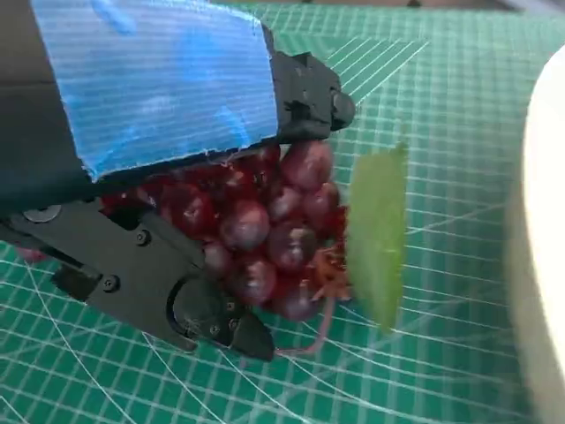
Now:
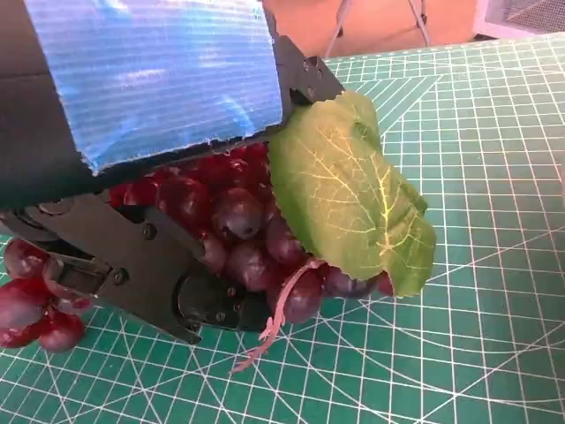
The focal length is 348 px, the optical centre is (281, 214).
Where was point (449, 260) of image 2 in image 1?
[412, 223]
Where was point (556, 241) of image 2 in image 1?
[498, 214]
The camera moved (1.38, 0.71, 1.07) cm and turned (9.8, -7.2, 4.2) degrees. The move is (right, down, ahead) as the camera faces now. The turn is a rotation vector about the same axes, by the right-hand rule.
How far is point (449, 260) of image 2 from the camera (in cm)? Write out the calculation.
Same point in image 1: (412, 223)
Lens distortion: small
With the camera's turn undone = (412, 223) rotated by (-9.8, 7.2, -4.2) degrees = (470, 274)
Shift in x = 470 - 449 = 21 px
Pixels from centre = 470 - 281 = 189 px
Depth = (focal length × move right - pixels from centre × move ahead) / shift = (348 × 1.38 - 189 × 1.07) / 21 = (480.24 - 202.23) / 21 = 278.01 / 21 = 13.2 cm
